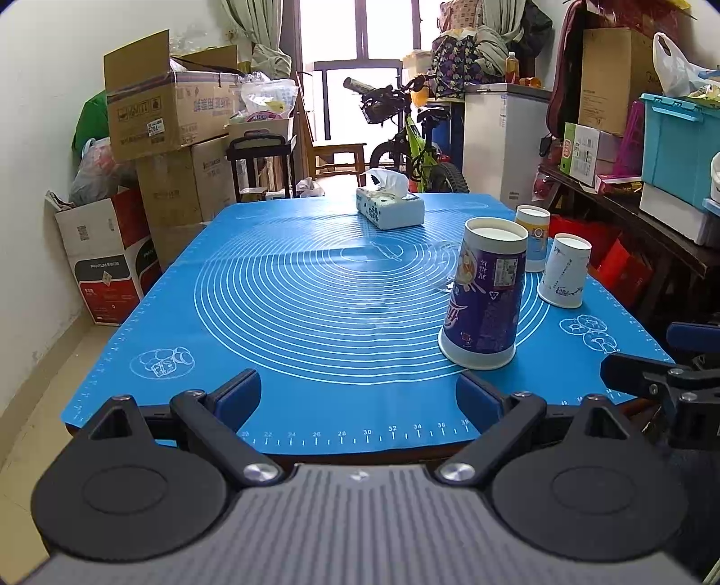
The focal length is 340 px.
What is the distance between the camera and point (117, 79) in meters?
0.619

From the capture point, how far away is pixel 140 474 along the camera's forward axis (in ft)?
0.164

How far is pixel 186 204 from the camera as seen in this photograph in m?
0.918

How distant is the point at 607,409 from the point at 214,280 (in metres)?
0.479

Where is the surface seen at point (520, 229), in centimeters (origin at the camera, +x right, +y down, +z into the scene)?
(13.2, -5.4, 25.5)

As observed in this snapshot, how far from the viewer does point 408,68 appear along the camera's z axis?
246.4 centimetres

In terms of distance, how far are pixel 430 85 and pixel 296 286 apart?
2.121 m

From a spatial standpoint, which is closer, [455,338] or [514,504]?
[514,504]

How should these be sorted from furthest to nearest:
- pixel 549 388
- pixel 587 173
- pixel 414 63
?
1. pixel 414 63
2. pixel 587 173
3. pixel 549 388

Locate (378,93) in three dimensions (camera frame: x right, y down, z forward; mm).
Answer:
(78, -916, 1339)

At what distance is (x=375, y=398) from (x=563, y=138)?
1.463 m

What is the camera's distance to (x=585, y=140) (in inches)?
35.97

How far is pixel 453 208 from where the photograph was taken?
2.312ft

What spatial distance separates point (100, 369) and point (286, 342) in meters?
0.227

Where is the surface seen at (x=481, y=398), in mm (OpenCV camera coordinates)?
(45, 39, 116)

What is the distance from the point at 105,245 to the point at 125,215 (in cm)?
13.2

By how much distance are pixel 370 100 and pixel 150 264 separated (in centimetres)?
116.6

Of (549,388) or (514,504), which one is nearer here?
(514,504)

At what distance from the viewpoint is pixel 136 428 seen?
6.9cm

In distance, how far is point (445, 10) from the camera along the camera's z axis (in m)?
1.930

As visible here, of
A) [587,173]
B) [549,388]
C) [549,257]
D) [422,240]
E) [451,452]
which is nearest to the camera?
[451,452]

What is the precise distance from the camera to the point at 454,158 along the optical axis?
211.7 cm

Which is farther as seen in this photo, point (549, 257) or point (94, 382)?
point (549, 257)
